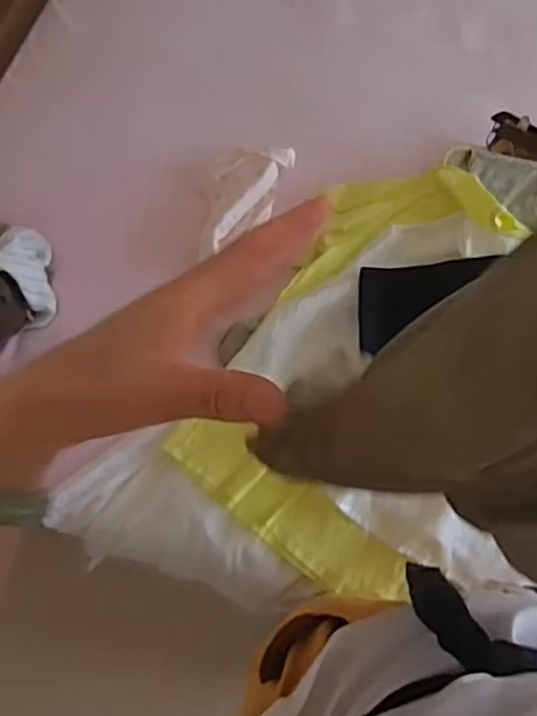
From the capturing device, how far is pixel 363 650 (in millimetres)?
439

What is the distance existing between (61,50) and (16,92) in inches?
4.64

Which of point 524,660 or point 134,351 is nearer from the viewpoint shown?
point 134,351

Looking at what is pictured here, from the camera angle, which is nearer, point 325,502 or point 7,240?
point 325,502

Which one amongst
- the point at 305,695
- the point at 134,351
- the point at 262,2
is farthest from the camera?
the point at 262,2

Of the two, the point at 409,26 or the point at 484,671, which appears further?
the point at 409,26

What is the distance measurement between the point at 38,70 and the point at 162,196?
1.067ft

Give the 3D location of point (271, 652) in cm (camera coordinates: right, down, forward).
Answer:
(0.8, 22.7, 56.2)

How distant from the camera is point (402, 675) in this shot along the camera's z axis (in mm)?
402

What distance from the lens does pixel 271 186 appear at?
1.025 metres

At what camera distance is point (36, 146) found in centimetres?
123.9

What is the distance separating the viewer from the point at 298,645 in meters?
0.556

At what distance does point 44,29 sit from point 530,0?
0.932 metres

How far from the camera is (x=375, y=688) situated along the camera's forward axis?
0.407 meters

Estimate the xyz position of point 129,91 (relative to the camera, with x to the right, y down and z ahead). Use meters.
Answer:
(-0.275, -0.537, 1.264)

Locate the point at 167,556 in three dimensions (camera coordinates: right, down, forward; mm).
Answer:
(-124, 252, 934)

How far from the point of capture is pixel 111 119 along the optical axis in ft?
4.176

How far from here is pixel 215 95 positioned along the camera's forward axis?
4.191ft

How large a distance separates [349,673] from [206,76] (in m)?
1.152

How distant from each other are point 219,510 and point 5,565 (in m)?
0.588

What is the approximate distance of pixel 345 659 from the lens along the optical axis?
0.440m

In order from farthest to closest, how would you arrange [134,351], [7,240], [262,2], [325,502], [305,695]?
[262,2] → [7,240] → [325,502] → [305,695] → [134,351]

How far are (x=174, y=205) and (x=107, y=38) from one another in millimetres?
348
